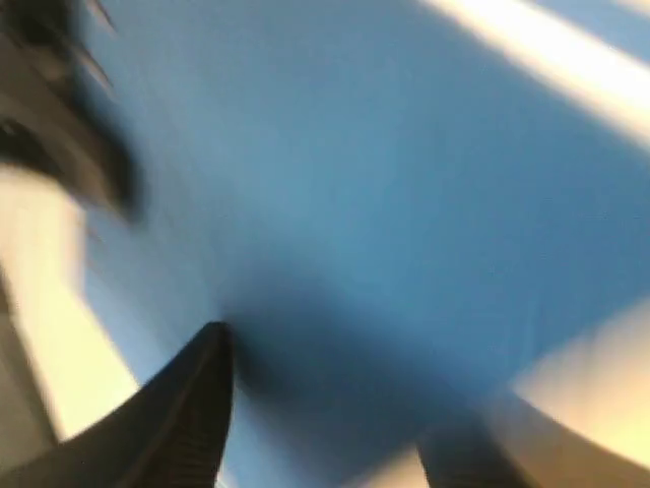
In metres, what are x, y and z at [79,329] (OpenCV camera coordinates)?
(-0.164, 0.072, 0.340)

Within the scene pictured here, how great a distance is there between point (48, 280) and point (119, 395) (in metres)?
0.142

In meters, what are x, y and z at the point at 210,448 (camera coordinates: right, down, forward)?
(-0.022, 0.044, 0.098)

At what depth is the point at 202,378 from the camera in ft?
0.300

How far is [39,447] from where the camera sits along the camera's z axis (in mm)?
391

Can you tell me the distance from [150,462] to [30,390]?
16.20 inches

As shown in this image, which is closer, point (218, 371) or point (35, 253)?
point (218, 371)

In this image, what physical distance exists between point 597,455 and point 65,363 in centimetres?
36.6

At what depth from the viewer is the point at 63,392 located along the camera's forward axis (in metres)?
0.356

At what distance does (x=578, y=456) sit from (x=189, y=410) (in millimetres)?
58

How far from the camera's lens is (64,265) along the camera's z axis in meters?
0.364

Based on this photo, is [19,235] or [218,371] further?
[19,235]

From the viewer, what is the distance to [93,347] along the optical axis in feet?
1.057

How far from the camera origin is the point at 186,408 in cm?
8.2

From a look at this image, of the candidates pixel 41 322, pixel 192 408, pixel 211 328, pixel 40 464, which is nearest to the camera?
pixel 40 464

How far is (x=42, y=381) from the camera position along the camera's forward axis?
0.385 metres

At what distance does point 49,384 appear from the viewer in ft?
1.230

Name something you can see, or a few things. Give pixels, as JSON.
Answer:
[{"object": "blue cover", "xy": [354, 182]}]
